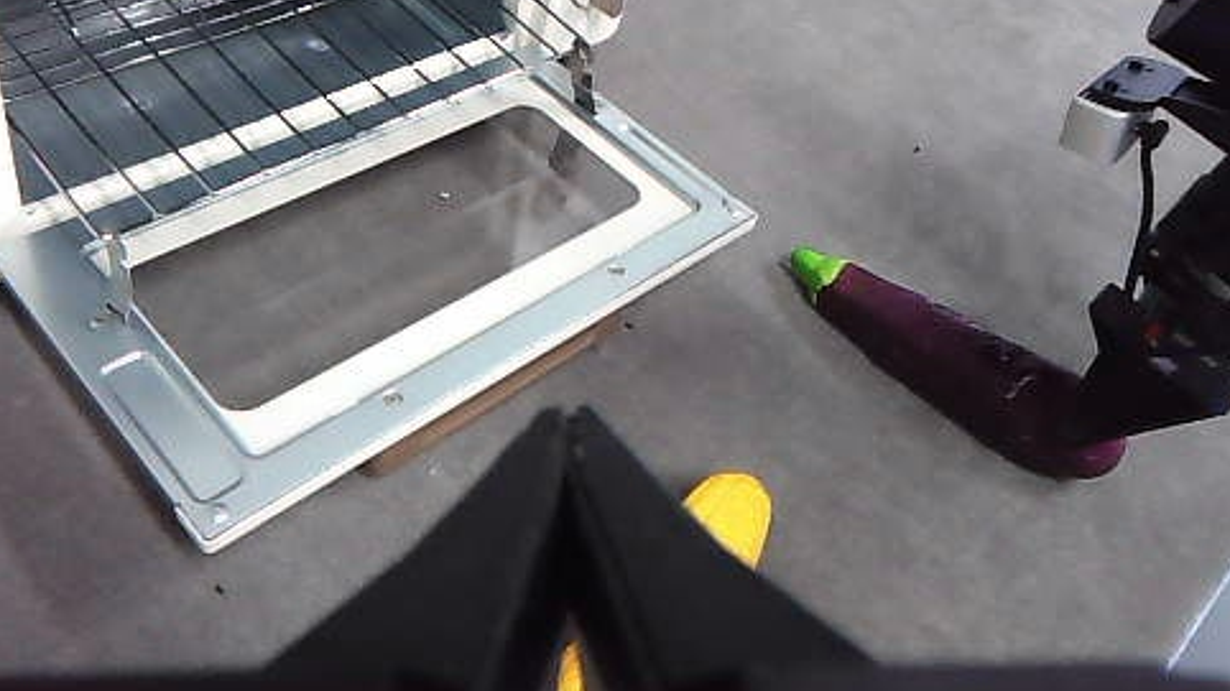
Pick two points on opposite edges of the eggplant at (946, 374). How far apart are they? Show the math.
Actual size ~ 4.3 cm
Opposite edges: (931, 404), (973, 323)
Apparent size = sqrt((973 - 931)**2 + (404 - 323)**2) = 91 px
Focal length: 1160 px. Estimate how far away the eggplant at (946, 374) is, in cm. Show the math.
Distance = focal length * actual size / apparent size = 1160 * 4.3 / 91 = 54.8 cm
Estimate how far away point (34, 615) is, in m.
0.40
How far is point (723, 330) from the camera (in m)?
0.56
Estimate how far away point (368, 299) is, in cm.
53.2
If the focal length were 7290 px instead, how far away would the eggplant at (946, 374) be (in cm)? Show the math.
Distance = focal length * actual size / apparent size = 7290 * 4.3 / 91 = 344.5 cm
